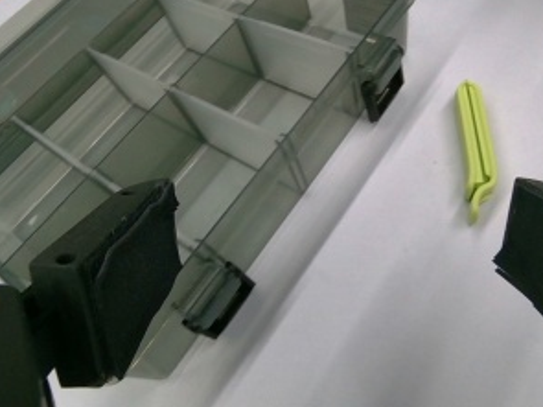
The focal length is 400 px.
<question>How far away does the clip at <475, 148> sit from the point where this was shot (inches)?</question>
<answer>roughly 6.1 inches</answer>
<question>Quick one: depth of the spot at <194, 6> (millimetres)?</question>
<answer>roughly 205 millimetres</answer>
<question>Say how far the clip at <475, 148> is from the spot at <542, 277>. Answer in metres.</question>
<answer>roughly 0.087 metres</answer>
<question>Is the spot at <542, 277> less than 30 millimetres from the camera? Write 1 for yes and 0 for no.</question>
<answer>0</answer>
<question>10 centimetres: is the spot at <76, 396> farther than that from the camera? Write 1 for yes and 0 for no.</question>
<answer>1</answer>
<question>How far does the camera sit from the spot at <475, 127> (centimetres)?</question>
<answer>roughly 15.9 centimetres</answer>
